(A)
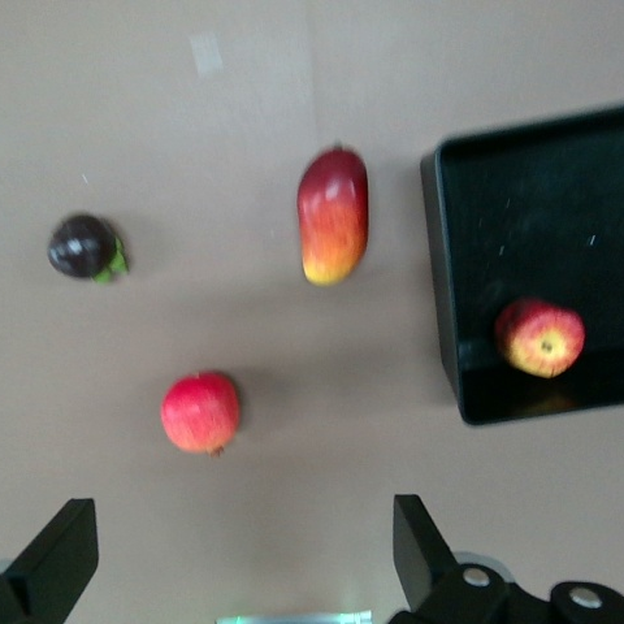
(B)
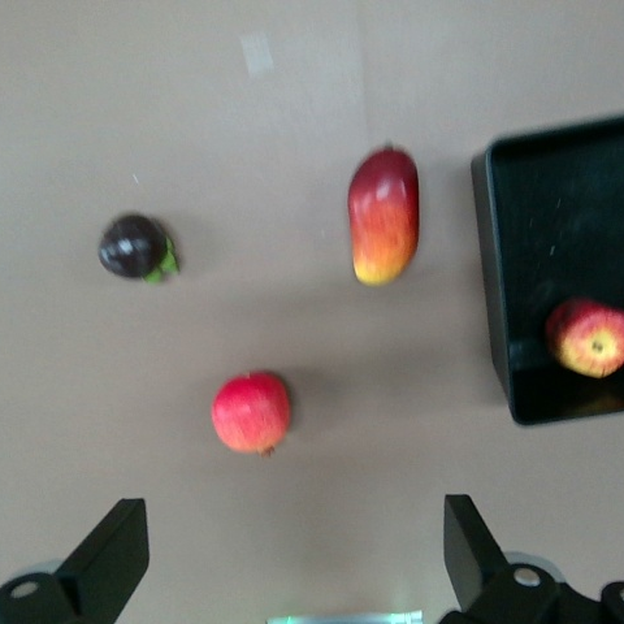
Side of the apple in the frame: right.
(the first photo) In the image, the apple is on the right.
